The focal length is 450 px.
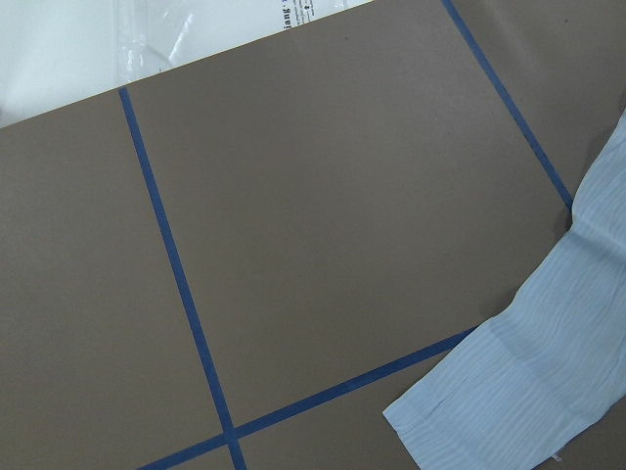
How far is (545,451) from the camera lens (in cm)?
40.2

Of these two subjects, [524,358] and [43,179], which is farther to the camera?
[43,179]

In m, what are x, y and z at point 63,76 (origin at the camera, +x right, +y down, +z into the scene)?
(-0.361, -0.232, 0.654)

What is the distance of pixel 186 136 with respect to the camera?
50.6cm

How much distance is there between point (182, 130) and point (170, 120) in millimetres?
19

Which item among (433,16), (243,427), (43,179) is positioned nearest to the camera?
(243,427)

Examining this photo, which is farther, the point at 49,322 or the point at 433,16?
the point at 433,16

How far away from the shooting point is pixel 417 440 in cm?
40.8

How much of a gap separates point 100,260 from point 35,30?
1.461ft

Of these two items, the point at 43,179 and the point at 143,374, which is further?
the point at 43,179

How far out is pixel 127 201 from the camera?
485 millimetres

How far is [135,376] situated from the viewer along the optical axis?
0.432 meters

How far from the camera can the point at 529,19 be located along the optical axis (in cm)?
54.2

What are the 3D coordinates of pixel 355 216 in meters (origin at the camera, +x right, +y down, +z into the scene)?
(0.044, -0.022, 0.474)

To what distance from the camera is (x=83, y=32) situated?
26.63 inches

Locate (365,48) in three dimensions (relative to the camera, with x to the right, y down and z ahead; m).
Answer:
(0.061, -0.222, 0.535)

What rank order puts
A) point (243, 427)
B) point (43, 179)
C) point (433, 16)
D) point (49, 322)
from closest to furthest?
point (243, 427), point (49, 322), point (43, 179), point (433, 16)

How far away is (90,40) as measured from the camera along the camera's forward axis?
672 mm

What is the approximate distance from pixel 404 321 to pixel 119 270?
0.290 m

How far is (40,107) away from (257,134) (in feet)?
1.171

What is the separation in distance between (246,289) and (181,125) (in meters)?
0.203

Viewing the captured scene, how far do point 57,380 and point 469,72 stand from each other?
0.541m

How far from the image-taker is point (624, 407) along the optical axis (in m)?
0.412
